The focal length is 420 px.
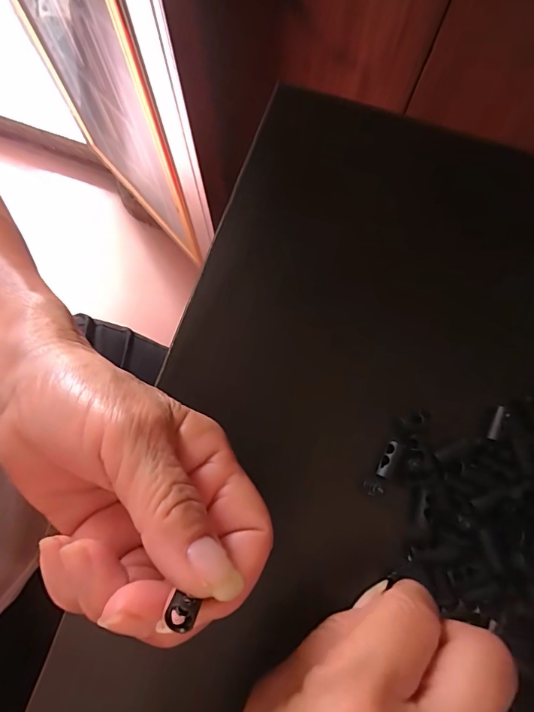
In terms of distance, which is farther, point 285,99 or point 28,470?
point 285,99

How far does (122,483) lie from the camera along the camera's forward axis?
14.0cm

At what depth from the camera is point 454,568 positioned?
7.56 inches

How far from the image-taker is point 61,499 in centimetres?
17.8

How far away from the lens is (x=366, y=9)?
1.065 feet

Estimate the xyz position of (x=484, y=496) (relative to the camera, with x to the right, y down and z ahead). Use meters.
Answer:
(0.102, 0.065, 0.198)

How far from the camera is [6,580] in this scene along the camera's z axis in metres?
0.30

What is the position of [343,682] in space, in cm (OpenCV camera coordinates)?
(2.3, 9.6, 12.8)

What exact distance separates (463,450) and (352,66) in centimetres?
37.4

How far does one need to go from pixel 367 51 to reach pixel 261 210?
0.17 m

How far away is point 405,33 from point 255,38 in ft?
0.51

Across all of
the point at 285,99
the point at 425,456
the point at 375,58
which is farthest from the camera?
the point at 375,58

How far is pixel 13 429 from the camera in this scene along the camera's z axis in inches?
6.54

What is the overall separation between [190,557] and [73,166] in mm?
1243

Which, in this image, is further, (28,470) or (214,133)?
(214,133)

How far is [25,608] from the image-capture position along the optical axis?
36.1cm

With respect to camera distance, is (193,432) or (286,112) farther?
(286,112)

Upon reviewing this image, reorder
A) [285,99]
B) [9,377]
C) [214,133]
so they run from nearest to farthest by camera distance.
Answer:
[9,377] < [285,99] < [214,133]

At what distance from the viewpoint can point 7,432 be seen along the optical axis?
17.0 centimetres

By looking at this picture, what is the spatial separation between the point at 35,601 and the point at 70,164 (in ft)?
3.59

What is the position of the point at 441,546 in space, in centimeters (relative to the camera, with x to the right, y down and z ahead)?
(8.0, 8.6, 19.4)

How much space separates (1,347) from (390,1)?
0.35 meters

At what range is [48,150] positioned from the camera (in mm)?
1116
